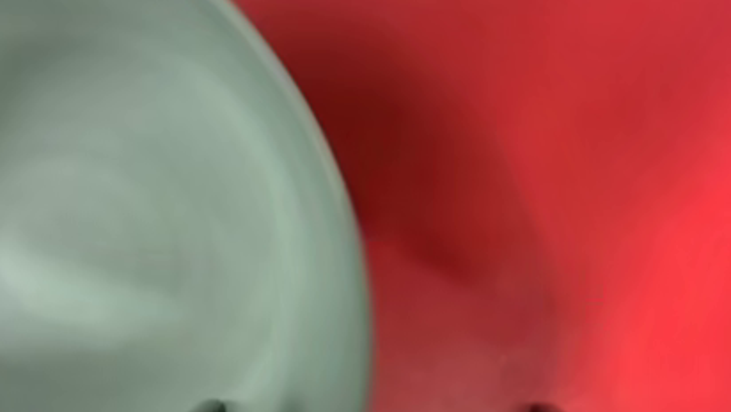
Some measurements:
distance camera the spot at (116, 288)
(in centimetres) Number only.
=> 12.7
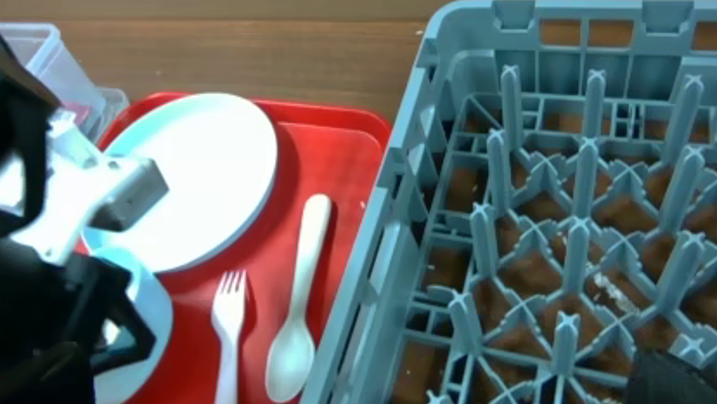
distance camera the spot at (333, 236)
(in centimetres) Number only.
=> 42.7
